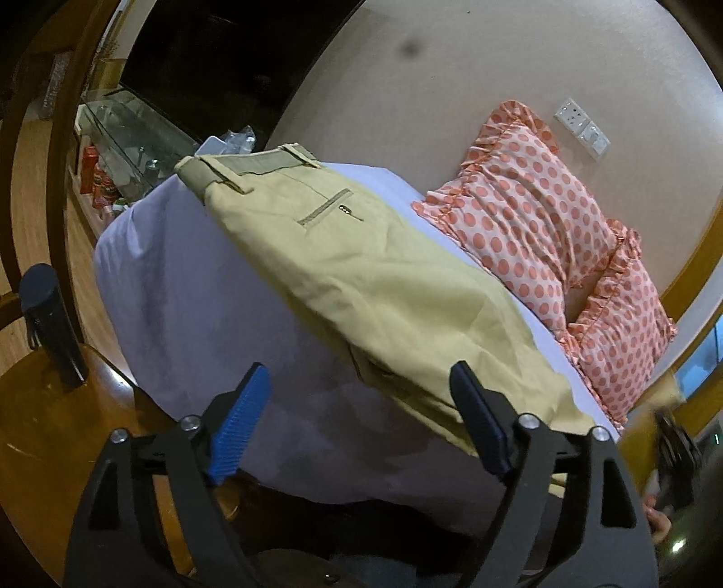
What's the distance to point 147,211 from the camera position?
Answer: Depth: 7.0 inches.
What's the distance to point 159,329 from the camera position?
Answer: Depth: 8.7 inches.
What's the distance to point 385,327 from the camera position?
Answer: Depth: 5.8 inches.
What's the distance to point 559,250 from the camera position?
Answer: Depth: 21.7 inches.
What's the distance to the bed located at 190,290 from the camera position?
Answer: Depth: 7.8 inches.
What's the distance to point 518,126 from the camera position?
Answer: Depth: 20.9 inches.
